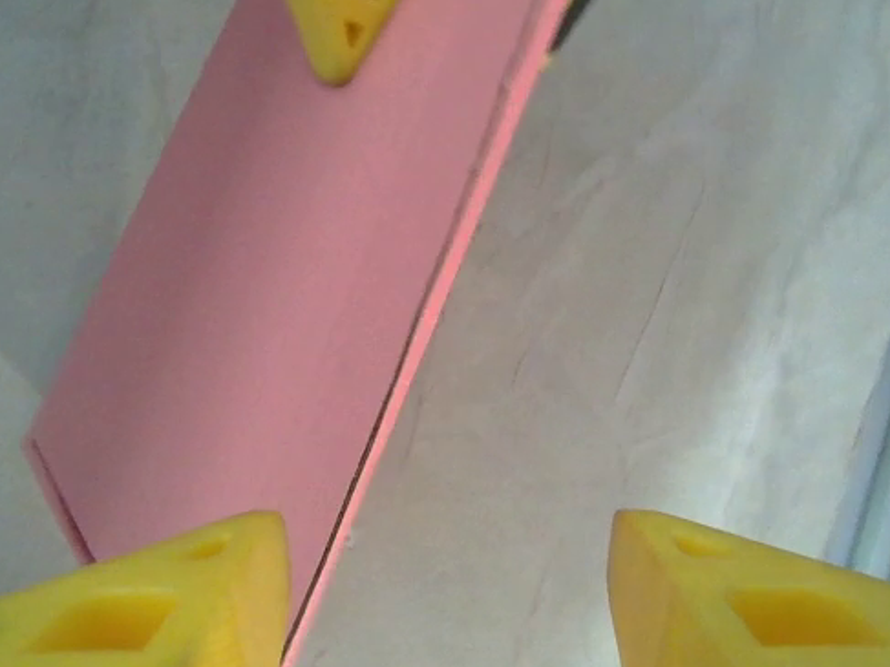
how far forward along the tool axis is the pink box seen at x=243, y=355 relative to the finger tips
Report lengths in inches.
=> About 3 inches.
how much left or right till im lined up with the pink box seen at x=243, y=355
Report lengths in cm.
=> 5 centimetres left or so.
